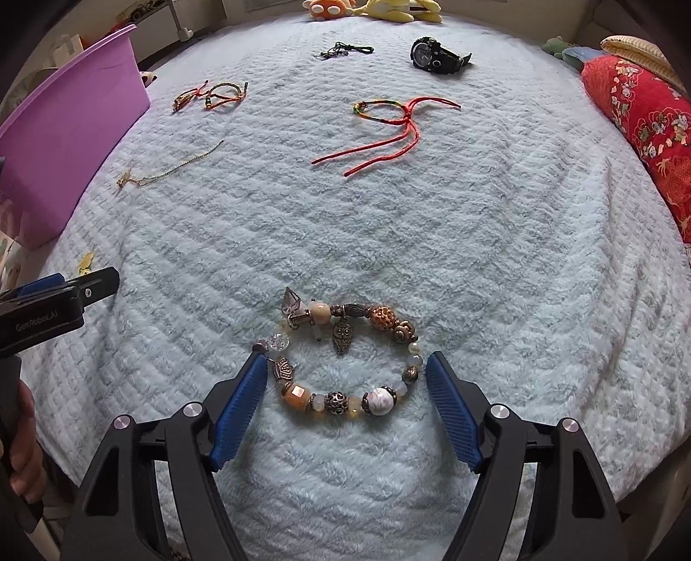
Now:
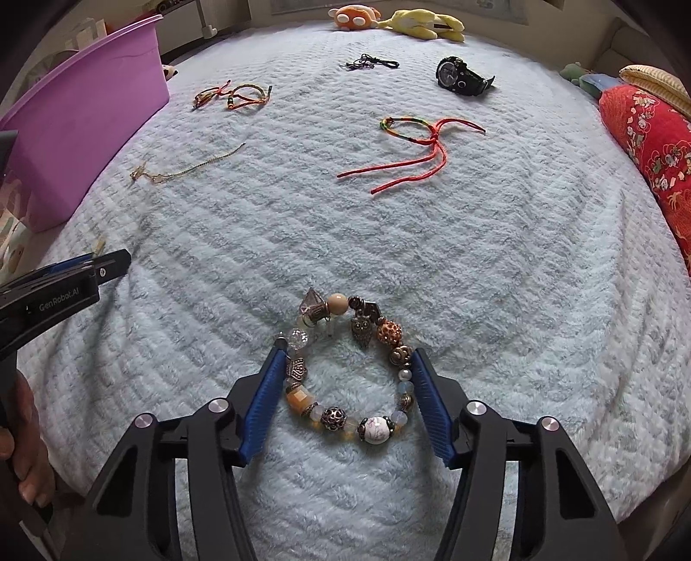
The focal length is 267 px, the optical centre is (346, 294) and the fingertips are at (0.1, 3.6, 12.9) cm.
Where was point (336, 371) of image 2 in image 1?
[319, 348]
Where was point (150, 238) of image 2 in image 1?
[136, 234]
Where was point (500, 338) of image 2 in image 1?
[485, 304]
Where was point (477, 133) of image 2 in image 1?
[452, 109]
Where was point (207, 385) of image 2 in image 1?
[197, 372]
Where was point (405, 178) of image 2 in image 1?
[378, 158]
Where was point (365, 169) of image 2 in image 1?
[338, 153]
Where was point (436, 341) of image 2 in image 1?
[419, 312]
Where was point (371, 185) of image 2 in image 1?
[345, 168]
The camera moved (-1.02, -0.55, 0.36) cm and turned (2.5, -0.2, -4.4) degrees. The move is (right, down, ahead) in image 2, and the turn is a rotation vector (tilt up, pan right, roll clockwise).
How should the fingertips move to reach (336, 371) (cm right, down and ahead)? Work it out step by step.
In image 1: (319, 348)
Lens distortion: small
Corrected for the turn = (319, 348) rotated by (-2.5, 0.2, 4.4) degrees = (315, 358)
Shift in x = 315 - 336 = -21 px
Pixels from centre = 315 - 346 = -31 px
Depth = (focal length · move right - pixels from centre · move ahead) / shift = (267 · (-1.02) - (-31) · 0.36) / (-21) = (-272.34 - (-11.16)) / (-21) = -261.18 / (-21) = 12.4 cm
Right of the camera = (x - centre x) · depth / focal length = (336 - 346) · 12.4 / 267 = -0.5 cm
Down from the camera = (y - centre y) · depth / focal length = (371 - 294) · 12.4 / 267 = 3.6 cm
Offset = (right, down, depth) - fingertips = (-0.5, 3.6, 12.4) - (0.1, 3.6, 12.9) = (-0.6, 0.0, -0.5) cm
Is that point where the fingertips would close? yes
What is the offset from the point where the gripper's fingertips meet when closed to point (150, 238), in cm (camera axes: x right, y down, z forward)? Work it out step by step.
In image 1: (136, 234)
Lens distortion: too large to triangulate
Estimated depth ≈ 14.8 cm
Right of the camera ≈ -13.9 cm
Down from the camera ≈ -4.0 cm
Offset = (right, down, depth) - fingertips = (-13.9, -4.0, 14.8) - (0.1, 3.6, 12.9) = (-14.0, -7.6, 1.9) cm
Is that point where the fingertips would close? no
